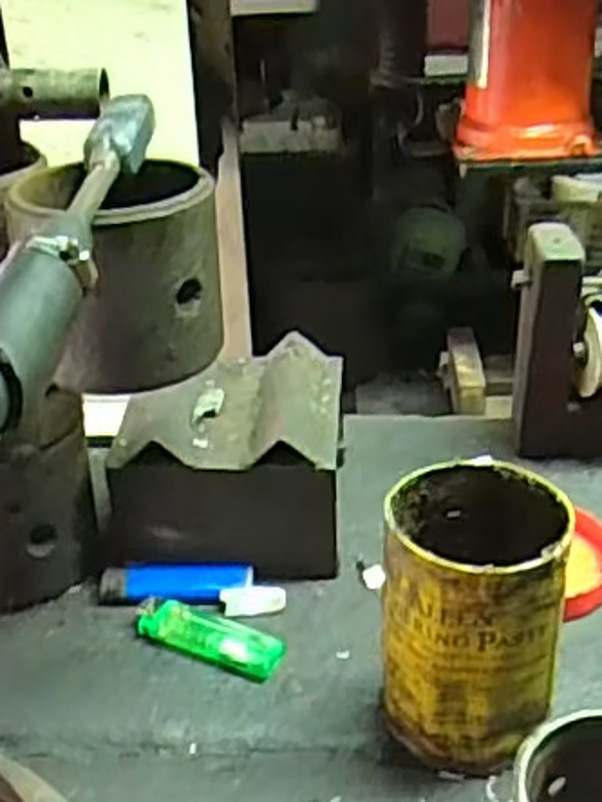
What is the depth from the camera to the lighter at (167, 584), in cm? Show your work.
Opposite edges: (99, 584), (252, 583)
Actual span parallel to the image plane ~ 8.1 cm
Apparent span = sqrt((252 - 99)**2 + (584 - 583)**2) = 153 px
Focal length ~ 1050 px
Distance from the camera = focal length * actual span / apparent span = 1050 * 8.1 / 153 = 55.6 cm
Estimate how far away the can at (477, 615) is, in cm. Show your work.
Opposite edges: (483, 456), (477, 775)
Actual span parallel to the image plane ~ 13.7 cm
Apparent span = sqrt((483 - 477)**2 + (775 - 456)**2) = 319 px
Distance from the camera = focal length * actual span / apparent span = 1050 * 13.7 / 319 = 45.1 cm
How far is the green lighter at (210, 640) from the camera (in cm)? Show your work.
Opposite edges: (139, 610), (280, 663)
Actual span parallel to the image plane ~ 7.6 cm
Apparent span = sqrt((280 - 139)**2 + (663 - 610)**2) = 151 px
Distance from the camera = focal length * actual span / apparent span = 1050 * 7.6 / 151 = 52.8 cm
